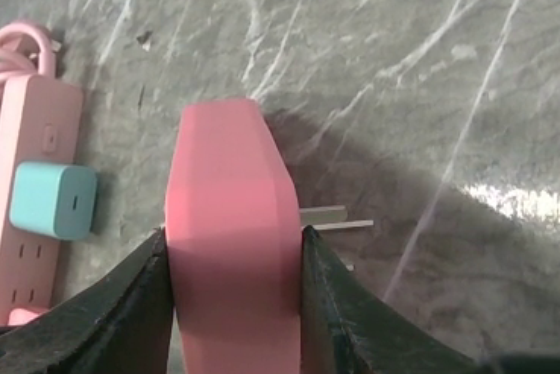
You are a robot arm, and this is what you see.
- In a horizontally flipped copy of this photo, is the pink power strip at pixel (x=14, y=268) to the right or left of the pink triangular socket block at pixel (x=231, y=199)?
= right
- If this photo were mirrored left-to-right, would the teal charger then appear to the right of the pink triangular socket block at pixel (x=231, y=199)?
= yes
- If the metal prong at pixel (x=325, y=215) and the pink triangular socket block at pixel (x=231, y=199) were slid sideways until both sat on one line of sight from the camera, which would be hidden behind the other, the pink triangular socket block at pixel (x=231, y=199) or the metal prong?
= the metal prong
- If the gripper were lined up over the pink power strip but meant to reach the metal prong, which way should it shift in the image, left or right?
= right
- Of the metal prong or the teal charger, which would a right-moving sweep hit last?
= the metal prong
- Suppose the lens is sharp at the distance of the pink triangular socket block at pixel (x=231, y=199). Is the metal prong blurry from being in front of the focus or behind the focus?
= behind the focus
